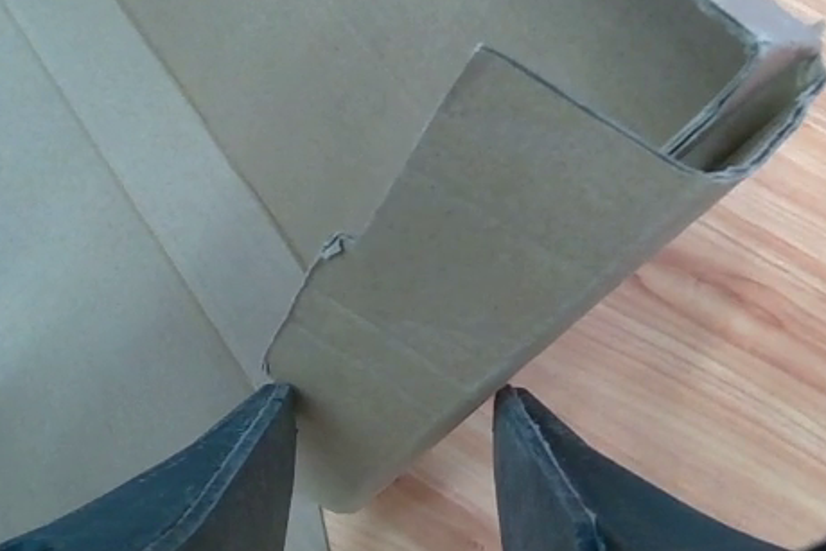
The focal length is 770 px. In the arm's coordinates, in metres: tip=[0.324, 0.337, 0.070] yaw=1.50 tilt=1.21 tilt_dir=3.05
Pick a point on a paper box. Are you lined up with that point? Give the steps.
Paper box: at (297, 133)
Where the gripper would land if lowered straight down: (361, 409)
Error right in the image: about -0.017 m
Error up in the image: about 0.071 m
Image right, in the arm's axes = (cos(yaw), sin(yaw)) = (cos(1.50), sin(1.50)) = (0.071, 0.997)
Image up, in the arm's axes = (-sin(yaw), cos(yaw)) = (-0.997, 0.071)
Move = error right * image right + error up * image up = -0.017 * (0.071, 0.997) + 0.071 * (-0.997, 0.071) = (-0.072, -0.012) m
Target = tip + move = (0.324, 0.337) + (-0.072, -0.012) = (0.252, 0.325) m
Distance to move = sqrt((-0.072)^2 + (-0.012)^2) = 0.073 m
Lined up (within 0.02 m)? 0.073 >= 0.02, so no
